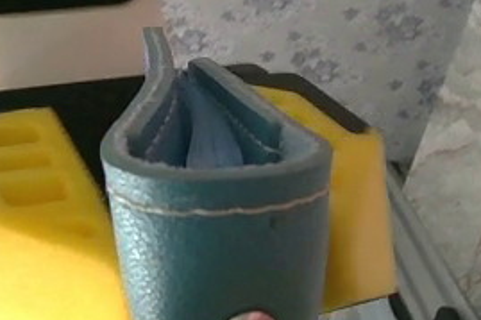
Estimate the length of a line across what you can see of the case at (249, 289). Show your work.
Actual span ≈ 1.7 cm
Edges: (124, 284), (322, 292)
Apparent span = √((322 - 124)² + (292 - 284)²) = 198 px
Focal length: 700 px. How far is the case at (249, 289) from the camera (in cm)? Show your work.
Depth = focal length · actual span / apparent span = 700 · 1.7 / 198 = 6.0 cm
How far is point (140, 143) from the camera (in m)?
0.07
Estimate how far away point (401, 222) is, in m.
0.62
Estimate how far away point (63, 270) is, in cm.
10.0
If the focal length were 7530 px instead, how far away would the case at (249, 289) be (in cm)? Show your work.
Depth = focal length · actual span / apparent span = 7530 · 1.7 / 198 = 64.7 cm
